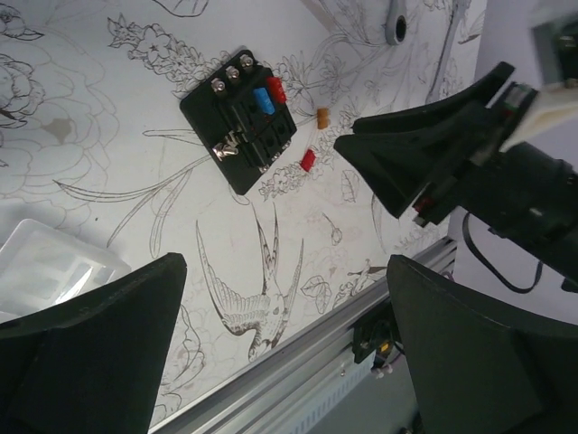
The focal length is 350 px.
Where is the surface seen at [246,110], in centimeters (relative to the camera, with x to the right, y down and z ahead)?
(-3.0, -7.4, 24.3)

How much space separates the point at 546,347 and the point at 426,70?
0.496 m

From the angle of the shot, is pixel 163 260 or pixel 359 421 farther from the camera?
pixel 359 421

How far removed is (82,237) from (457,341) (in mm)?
200

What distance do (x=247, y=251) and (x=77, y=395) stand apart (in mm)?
231

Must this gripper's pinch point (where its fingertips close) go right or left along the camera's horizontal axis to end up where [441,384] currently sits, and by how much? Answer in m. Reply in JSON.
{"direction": "right", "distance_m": 0.049}

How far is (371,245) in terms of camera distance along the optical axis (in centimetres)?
47.4

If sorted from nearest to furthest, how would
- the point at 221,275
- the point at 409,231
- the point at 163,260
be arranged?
the point at 163,260 → the point at 221,275 → the point at 409,231

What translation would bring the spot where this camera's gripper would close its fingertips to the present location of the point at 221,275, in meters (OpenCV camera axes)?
(-0.049, 0.029, 0.139)

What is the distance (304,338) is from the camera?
404 millimetres

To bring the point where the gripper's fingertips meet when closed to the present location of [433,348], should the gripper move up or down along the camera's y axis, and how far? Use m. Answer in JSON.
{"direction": "down", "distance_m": 0.020}

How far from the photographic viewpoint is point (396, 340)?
1.872 ft

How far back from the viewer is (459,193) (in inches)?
8.78

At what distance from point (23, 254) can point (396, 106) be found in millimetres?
404

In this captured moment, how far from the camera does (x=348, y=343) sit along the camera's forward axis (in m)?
0.481

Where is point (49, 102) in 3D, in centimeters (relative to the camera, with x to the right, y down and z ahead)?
(-12.1, -5.8, 17.6)

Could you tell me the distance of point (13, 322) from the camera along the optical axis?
7.5cm

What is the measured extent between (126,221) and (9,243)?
0.060 meters

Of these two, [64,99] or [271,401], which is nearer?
[64,99]

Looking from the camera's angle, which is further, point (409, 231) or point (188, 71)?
point (409, 231)

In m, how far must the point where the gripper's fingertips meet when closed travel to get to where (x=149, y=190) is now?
0.119

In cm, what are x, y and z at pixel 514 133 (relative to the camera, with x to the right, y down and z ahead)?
(12.2, -4.6, 19.1)

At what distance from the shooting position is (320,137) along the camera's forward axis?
342 mm

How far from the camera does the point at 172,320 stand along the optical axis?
0.436 ft

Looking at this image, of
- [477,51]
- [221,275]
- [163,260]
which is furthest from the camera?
[477,51]

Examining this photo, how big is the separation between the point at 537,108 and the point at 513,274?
636 mm

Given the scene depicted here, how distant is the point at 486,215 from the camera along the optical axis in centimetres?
23.0
